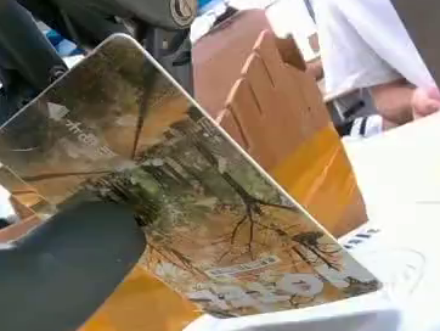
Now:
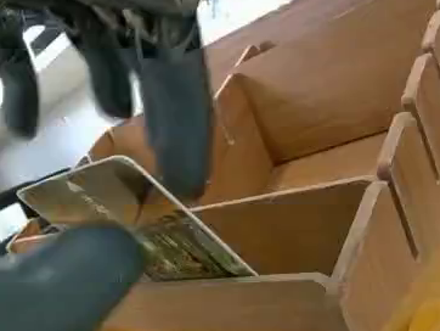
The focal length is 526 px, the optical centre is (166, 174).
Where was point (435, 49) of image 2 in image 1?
[247, 75]
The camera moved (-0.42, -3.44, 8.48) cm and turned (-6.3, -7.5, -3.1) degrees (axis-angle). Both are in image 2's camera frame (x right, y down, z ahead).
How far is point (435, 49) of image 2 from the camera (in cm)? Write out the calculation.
Same point in image 1: (247, 75)
Lens distortion: small
With the camera's turn undone = (247, 75) rotated by (6.3, 7.5, 3.1) degrees = (330, 16)
Shift in x = 330 - 435 = -105 px
Pixels from centre = 330 - 166 = 164 px
Depth = (focal length · move right - pixels from centre · move ahead) / shift = (526 · (-0.42) - 164 · 8.48) / (-105) = (-220.92 - 1390.72) / (-105) = -1611.64 / (-105) = 15.3 cm
